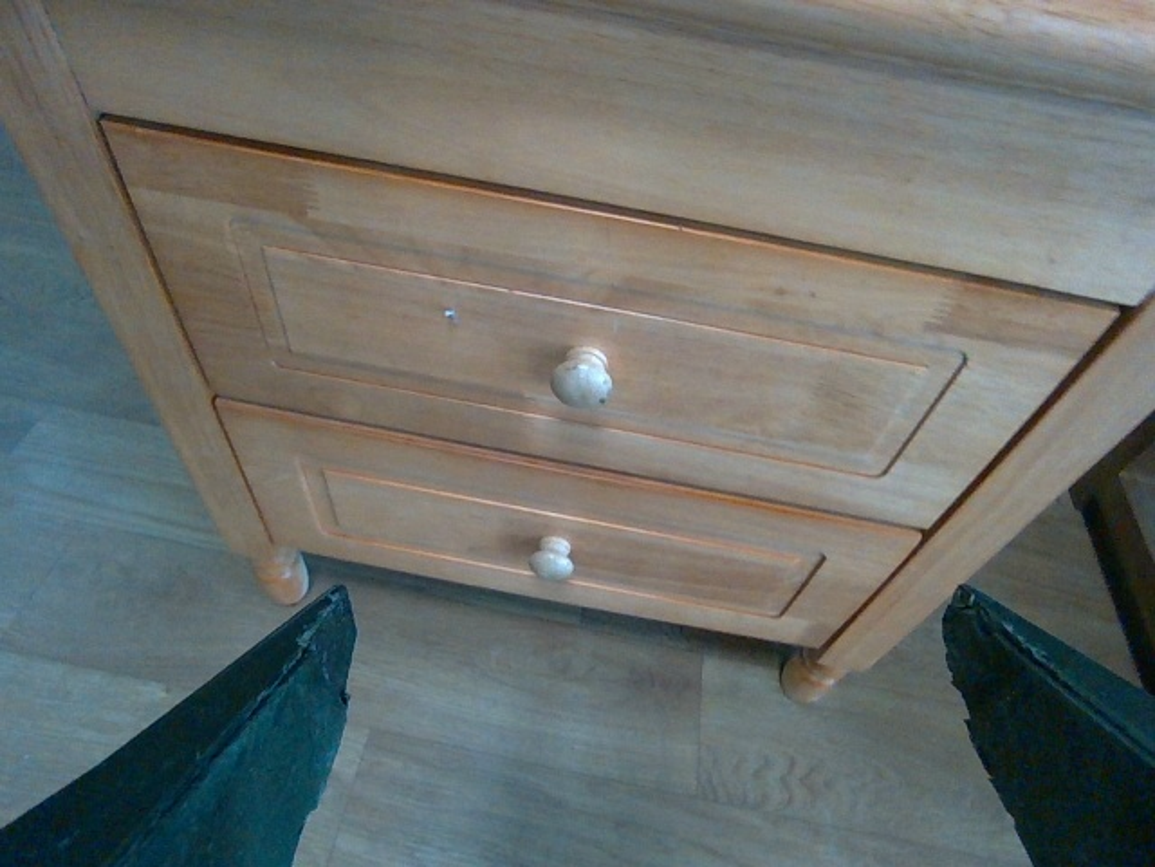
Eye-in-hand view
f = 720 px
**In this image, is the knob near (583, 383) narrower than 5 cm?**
yes

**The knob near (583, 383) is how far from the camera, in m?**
0.289

